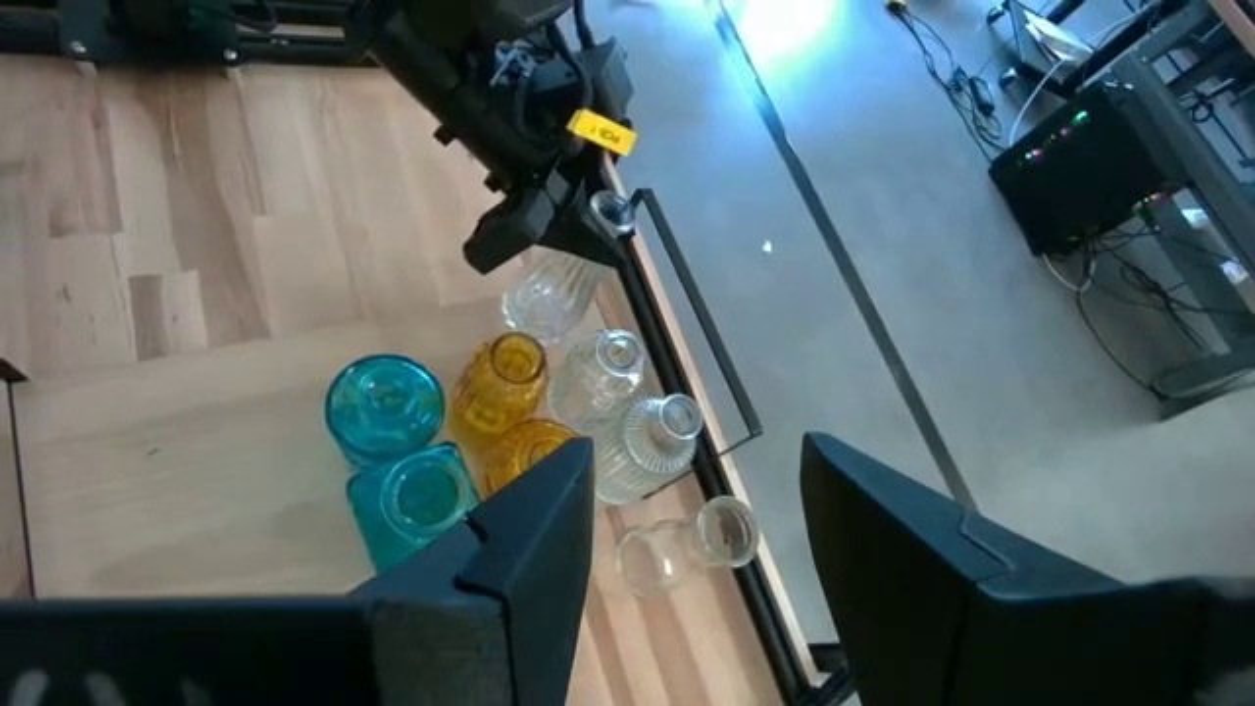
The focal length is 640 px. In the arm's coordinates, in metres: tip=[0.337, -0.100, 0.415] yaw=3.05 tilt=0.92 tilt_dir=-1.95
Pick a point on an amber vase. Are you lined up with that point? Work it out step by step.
Amber vase: at (499, 391)
Going straight down, the gripper lands at: (449, 644)
Gap right in the image ≈ -0.004 m
Gap up in the image ≈ 0.138 m
Image right, in the arm's axes = (cos(yaw), sin(yaw)) = (cos(3.05), sin(3.05)) = (-0.996, 0.091)
Image up, in the arm's axes = (-sin(yaw), cos(yaw)) = (-0.091, -0.996)
Move = gap right * image right + gap up * image up = -0.004 * (-0.996, 0.091) + 0.138 * (-0.091, -0.996) = (-0.009, -0.138) m
Target = tip + move = (0.337, -0.100) + (-0.009, -0.138) = (0.328, -0.238) m
Distance to move = sqrt((-0.009)^2 + (-0.138)^2) = 0.138 m
Lined up (within 0.02 m)? 0.138 >= 0.02, so no
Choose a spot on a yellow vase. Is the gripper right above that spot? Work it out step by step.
Yellow vase: at (534, 438)
Going straight down, the gripper lands at: (449, 644)
Gap right in the image ≈ 0.022 m
Gap up in the image ≈ 0.110 m
Image right, in the arm's axes = (cos(yaw), sin(yaw)) = (cos(3.05), sin(3.05)) = (-0.996, 0.091)
Image up, in the arm's axes = (-sin(yaw), cos(yaw)) = (-0.091, -0.996)
Move = gap right * image right + gap up * image up = 0.022 * (-0.996, 0.091) + 0.110 * (-0.091, -0.996) = (-0.032, -0.108) m
Target = tip + move = (0.337, -0.100) + (-0.032, -0.108) = (0.305, -0.208) m
Distance to move = sqrt((-0.032)^2 + (-0.108)^2) = 0.113 m
Lined up (within 0.02 m)? 0.113 >= 0.02, so no
